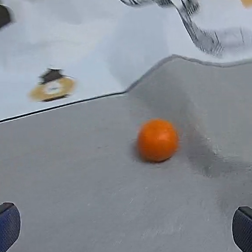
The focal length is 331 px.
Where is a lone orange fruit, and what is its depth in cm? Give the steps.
Location: (157, 141)
Endpoints: (157, 118), (157, 163)
Size in the image = 163 - 118 = 45 px
Actual size: about 4.1 cm
Distance from the camera = focal length * actual size / size in the image = 331 * 4.1 / 45 = 30.2 cm
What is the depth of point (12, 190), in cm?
29.6
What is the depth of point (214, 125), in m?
0.32
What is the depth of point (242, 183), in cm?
26.7
